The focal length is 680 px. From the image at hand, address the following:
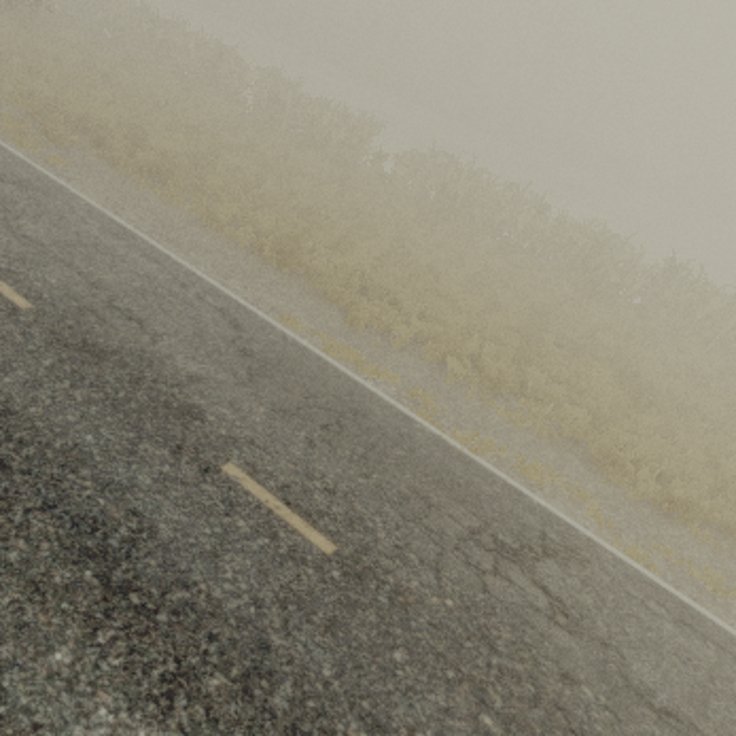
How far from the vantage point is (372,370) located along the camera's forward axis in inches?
428

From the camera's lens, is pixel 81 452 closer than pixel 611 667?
Yes

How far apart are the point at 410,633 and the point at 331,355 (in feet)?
18.3

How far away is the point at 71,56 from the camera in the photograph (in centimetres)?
2186

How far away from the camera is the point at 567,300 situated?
1899cm

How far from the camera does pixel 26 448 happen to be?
242 inches

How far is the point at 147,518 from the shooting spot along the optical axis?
236 inches

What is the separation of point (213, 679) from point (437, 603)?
2515mm

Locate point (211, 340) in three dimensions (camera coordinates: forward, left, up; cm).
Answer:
(944, 224, 36)

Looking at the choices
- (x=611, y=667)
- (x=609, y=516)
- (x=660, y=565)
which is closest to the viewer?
(x=611, y=667)

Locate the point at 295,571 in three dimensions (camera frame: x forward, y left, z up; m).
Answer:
(6.18, 0.69, -1.92)

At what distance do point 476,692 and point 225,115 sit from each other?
21.3 metres

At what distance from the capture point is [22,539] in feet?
17.3

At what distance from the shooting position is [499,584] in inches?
286

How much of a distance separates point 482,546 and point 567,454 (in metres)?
4.07

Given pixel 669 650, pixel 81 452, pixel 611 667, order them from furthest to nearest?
1. pixel 669 650
2. pixel 611 667
3. pixel 81 452

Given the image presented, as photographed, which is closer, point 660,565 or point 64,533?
point 64,533

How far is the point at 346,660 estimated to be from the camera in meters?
5.54

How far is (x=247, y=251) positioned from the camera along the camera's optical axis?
1371cm

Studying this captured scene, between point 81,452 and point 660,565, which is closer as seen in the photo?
point 81,452

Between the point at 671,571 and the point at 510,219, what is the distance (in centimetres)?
1669
